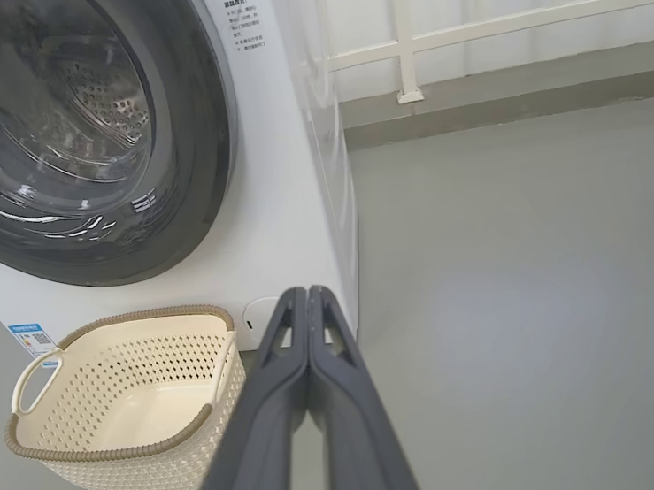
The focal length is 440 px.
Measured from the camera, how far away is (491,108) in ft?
3.71

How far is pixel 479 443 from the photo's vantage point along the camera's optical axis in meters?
0.49

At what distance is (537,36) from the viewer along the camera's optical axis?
118.8 cm

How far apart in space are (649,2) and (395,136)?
68.6 cm

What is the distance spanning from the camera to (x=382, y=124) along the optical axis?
1137 mm

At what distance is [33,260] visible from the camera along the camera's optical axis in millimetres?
514

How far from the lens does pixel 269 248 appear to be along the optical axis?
20.71 inches

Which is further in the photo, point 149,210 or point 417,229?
point 417,229

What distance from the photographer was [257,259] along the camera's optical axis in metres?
0.54

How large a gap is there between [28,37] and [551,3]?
116.0 centimetres

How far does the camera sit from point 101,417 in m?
0.60

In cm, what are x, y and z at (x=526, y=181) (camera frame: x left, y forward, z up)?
(-39.7, 89.7, 12.7)

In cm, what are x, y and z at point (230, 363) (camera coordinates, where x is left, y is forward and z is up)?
(11.1, 49.2, -13.6)

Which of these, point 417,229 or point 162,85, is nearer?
point 162,85

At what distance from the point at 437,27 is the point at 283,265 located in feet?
2.87

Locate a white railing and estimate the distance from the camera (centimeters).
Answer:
(527, 19), 108.2 centimeters

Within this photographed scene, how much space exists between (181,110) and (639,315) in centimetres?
60.9

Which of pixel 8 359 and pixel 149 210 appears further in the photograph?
pixel 8 359
